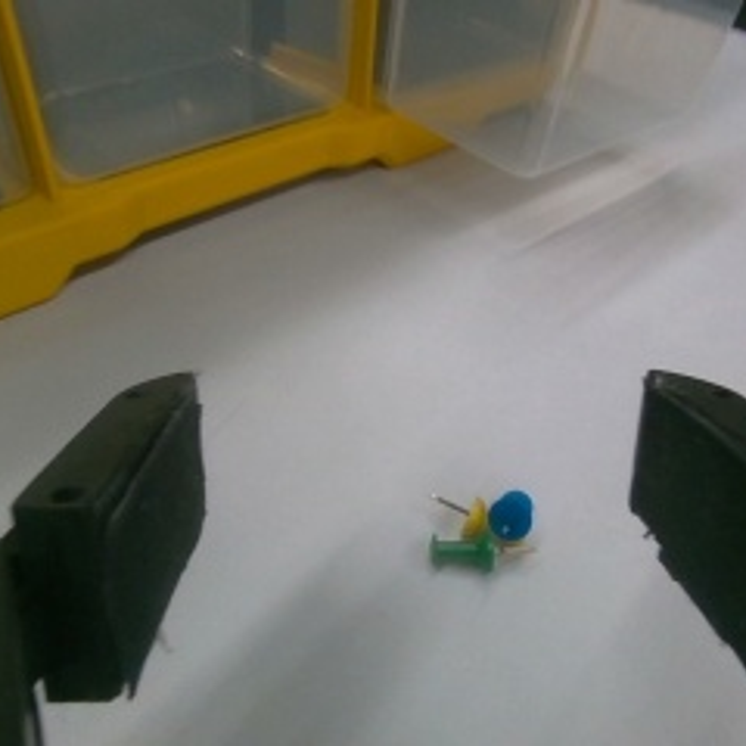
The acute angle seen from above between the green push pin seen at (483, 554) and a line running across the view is 10 deg.
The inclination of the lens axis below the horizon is 44 deg.
